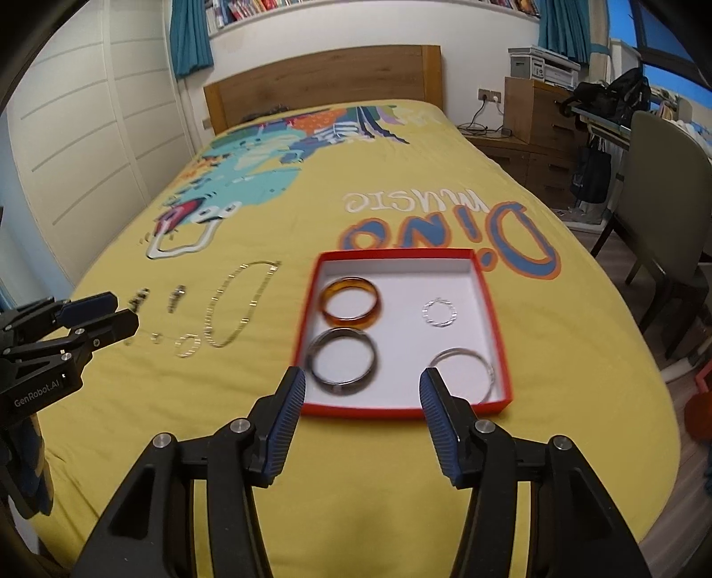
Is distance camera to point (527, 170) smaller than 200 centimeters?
yes

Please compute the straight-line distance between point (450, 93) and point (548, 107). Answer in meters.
0.65 meters

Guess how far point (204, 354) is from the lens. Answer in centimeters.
31 centimeters

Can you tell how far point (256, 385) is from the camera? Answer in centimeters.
27 centimeters

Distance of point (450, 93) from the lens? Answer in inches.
52 inches

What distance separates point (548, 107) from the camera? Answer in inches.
38 inches

